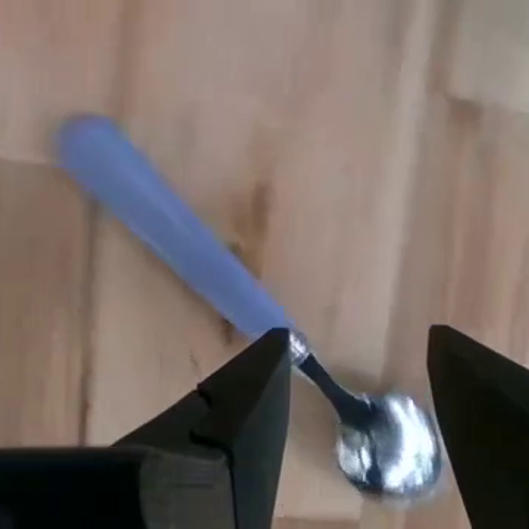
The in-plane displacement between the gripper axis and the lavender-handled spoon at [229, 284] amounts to 36 mm left and 0 mm up.
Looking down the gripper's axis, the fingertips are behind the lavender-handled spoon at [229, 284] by 36 mm.
